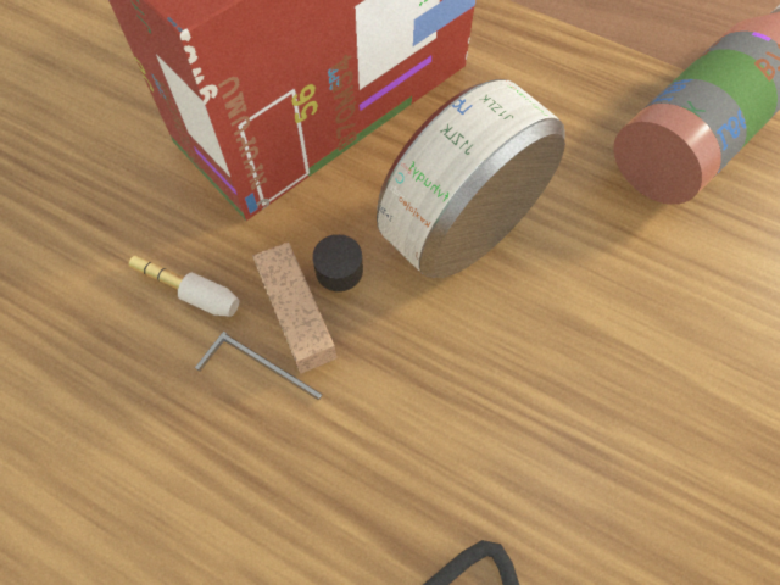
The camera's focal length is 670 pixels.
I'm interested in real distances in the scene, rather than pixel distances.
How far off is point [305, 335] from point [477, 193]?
9.5 cm

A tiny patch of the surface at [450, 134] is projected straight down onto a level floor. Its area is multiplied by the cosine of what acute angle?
18 degrees

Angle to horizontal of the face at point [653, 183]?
90 degrees

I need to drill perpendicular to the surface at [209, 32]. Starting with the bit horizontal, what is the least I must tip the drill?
0 degrees

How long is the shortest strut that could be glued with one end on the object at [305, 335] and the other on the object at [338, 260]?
0.6 cm

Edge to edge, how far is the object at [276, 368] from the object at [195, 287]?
0.7 cm

